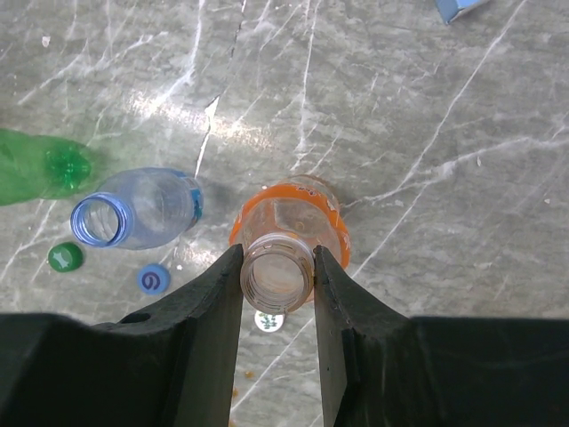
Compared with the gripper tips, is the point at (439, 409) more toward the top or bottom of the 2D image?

The point at (439, 409) is nearer the bottom of the 2D image than the gripper tips.

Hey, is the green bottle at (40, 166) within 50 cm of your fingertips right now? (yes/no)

Yes

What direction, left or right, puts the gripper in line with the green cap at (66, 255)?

left

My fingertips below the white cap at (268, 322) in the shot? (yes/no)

No.

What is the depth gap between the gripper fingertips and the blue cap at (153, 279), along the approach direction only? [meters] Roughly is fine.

Roughly 0.09 m.

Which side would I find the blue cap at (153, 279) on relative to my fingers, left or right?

Hmm, left.

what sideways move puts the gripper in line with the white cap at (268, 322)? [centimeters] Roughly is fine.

I'd say 2 cm left.

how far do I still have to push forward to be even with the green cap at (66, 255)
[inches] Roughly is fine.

That'd be 4 in.

